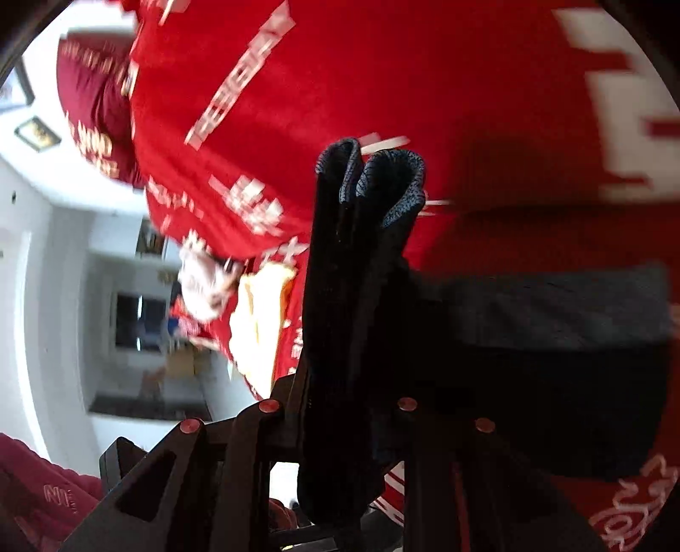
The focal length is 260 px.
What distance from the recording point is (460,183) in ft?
0.742

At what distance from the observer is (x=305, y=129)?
0.948 feet

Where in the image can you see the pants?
(365, 263)

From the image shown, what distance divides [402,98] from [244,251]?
73.7 centimetres

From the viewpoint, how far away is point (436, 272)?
0.991 feet

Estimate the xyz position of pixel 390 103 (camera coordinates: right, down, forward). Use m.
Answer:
(0.052, -0.173, 0.192)

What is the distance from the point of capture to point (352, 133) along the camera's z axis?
0.251 metres

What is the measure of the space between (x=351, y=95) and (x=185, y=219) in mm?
895

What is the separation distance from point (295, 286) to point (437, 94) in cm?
50.0

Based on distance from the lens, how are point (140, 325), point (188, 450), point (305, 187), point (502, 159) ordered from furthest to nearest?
point (140, 325) → point (305, 187) → point (502, 159) → point (188, 450)

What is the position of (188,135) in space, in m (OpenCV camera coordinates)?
(-0.264, -0.281, 0.357)

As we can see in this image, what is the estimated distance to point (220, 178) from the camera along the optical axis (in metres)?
0.455

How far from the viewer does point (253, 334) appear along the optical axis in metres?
0.741

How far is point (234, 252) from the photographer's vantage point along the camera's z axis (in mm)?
898

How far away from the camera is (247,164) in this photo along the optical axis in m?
0.390

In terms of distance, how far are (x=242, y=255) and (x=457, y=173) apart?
816mm

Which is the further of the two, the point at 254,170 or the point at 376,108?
the point at 254,170

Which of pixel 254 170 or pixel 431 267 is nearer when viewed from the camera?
pixel 431 267
